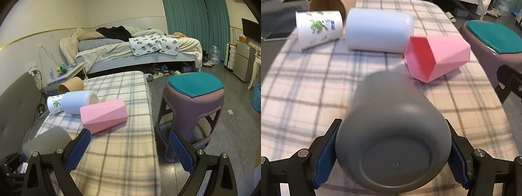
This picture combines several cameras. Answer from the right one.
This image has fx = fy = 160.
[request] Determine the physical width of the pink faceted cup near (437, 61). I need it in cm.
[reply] approx. 5.8 cm
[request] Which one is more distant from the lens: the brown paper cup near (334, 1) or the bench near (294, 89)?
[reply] the brown paper cup
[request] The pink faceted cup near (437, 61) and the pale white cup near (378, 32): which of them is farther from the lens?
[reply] the pale white cup
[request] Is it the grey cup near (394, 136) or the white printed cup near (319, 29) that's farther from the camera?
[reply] the white printed cup
